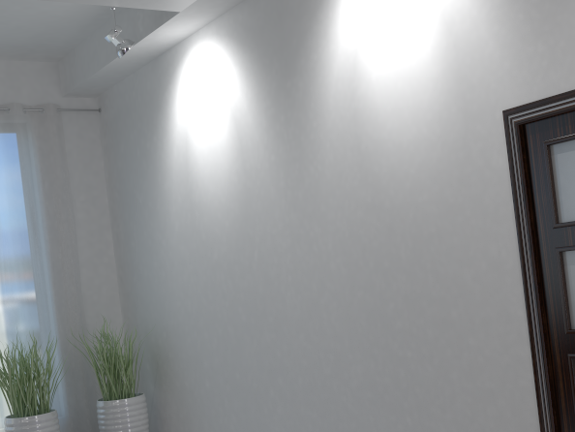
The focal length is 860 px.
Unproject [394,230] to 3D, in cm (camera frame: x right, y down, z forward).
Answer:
(55, 7, 442)

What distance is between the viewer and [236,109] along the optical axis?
5664 mm

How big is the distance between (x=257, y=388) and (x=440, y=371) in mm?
1812

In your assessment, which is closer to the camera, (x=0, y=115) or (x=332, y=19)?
(x=332, y=19)

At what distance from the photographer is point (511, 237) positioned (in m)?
3.77

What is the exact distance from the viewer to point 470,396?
4024 millimetres

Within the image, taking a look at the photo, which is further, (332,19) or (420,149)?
(332,19)

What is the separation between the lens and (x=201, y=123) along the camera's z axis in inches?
239

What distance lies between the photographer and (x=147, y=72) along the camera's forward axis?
22.1ft

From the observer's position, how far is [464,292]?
159 inches

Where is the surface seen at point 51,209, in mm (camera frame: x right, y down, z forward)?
(-1968, -48, 7241)

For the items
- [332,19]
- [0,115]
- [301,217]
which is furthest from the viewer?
[0,115]

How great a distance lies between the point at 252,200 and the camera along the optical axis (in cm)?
557

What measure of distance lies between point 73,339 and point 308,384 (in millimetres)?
2771

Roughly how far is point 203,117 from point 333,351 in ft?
6.63

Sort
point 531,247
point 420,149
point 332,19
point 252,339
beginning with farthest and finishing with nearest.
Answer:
point 252,339
point 332,19
point 420,149
point 531,247

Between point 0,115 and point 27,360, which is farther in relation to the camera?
point 0,115

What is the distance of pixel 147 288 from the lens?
23.0 feet

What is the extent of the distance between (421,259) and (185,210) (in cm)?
255

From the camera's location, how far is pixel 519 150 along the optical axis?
370 centimetres

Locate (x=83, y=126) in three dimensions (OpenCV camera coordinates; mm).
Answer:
(-1765, -770, 7560)

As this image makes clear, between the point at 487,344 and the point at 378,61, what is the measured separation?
61.0 inches

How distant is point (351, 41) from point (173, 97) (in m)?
2.13
